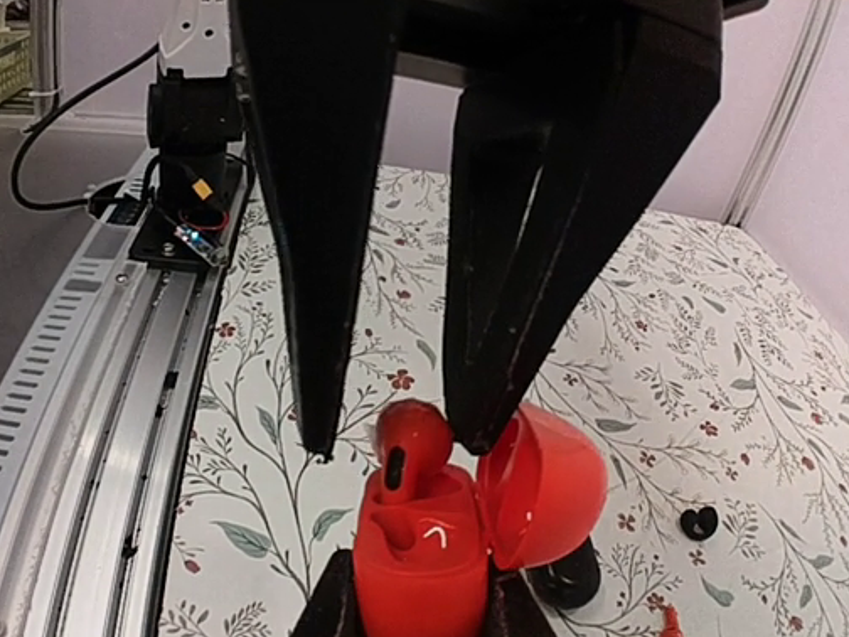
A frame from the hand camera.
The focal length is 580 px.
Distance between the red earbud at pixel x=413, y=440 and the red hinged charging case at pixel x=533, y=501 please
29 mm
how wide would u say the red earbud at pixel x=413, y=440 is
13 mm
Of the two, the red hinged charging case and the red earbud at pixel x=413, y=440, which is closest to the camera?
The red hinged charging case
